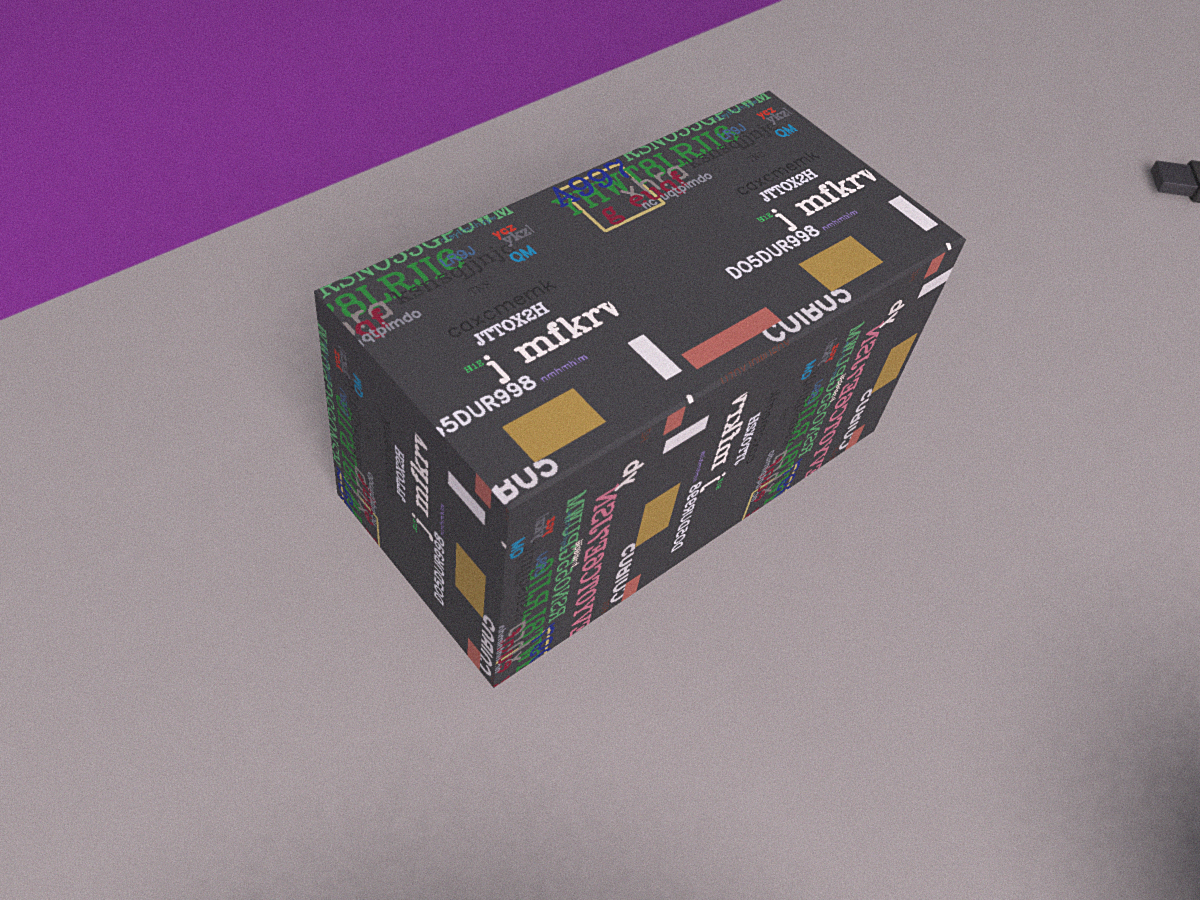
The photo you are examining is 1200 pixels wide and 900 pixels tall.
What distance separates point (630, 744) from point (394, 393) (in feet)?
0.31

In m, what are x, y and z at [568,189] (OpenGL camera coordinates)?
(-0.007, 0.057, -0.253)

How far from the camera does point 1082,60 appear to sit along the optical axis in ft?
1.45

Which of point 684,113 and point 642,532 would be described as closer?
point 642,532

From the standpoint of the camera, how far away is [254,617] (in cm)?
26.0

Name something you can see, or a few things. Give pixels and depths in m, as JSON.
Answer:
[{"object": "plug", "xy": [1178, 178], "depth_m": 0.392}]

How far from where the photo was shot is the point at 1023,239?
1.222 feet

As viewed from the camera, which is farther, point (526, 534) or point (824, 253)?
point (824, 253)

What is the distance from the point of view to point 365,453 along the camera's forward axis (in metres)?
0.25

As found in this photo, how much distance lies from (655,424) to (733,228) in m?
0.06

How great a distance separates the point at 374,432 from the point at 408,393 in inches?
1.09

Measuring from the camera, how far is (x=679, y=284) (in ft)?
0.78

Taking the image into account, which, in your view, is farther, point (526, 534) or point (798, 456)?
point (798, 456)

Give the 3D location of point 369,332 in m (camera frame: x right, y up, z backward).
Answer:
(-0.044, 0.023, -0.221)

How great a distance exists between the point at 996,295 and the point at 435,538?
20.5 cm

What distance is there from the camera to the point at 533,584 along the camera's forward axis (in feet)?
0.75

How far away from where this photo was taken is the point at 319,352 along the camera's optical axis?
1.016ft

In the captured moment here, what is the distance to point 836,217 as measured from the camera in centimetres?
25.8
